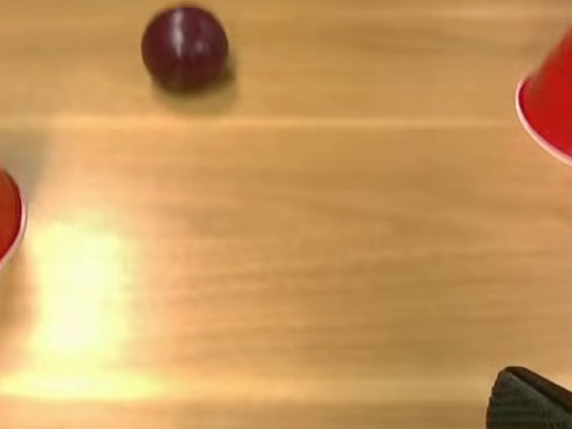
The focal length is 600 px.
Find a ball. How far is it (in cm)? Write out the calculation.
Pixel: (184, 41)
Opposite edges: (185, 5), (185, 92)
Size in pixels = 92 - 5 = 87 px
True size ≈ 5.1 cm
Depth = focal length · true size / size in pixels = 600 · 5.1 / 87 = 35.2 cm
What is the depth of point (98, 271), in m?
0.299
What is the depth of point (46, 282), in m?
0.295
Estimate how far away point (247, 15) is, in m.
0.422
